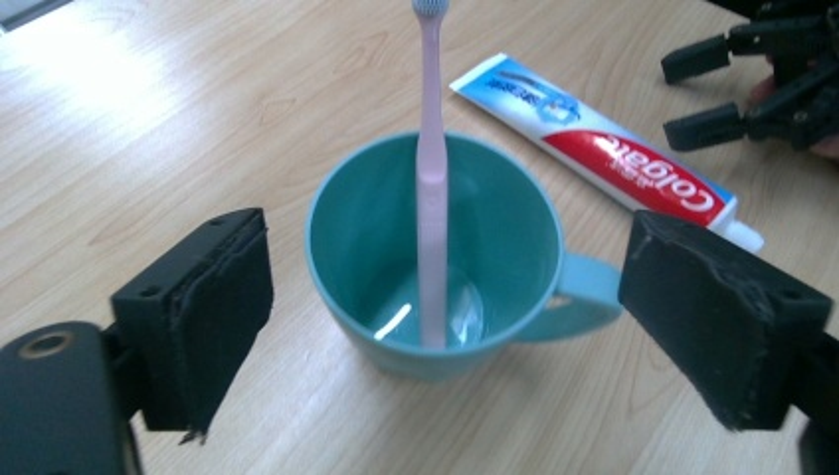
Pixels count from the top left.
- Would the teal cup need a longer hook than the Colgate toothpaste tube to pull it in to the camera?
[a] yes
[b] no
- b
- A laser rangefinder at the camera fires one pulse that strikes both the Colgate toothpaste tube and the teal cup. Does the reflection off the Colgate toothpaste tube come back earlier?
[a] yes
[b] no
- b
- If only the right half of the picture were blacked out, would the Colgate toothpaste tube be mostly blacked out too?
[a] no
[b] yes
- b
